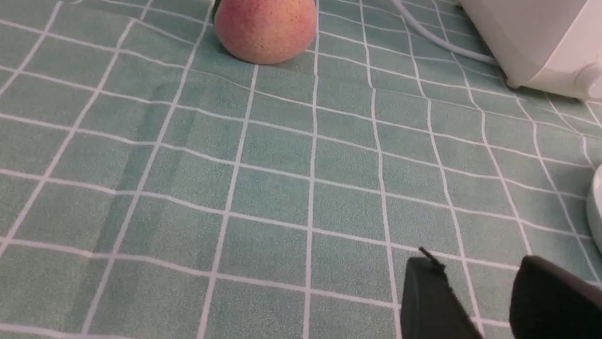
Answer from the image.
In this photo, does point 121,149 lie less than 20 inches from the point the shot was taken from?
Yes.

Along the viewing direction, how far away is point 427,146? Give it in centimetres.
Around 34.9 centimetres.

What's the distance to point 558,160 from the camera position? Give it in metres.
Around 0.390 metres.

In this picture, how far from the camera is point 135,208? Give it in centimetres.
Around 22.4 centimetres.

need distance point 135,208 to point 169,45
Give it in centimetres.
Around 14.6 centimetres.

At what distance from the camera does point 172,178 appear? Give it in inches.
Around 9.6 inches.

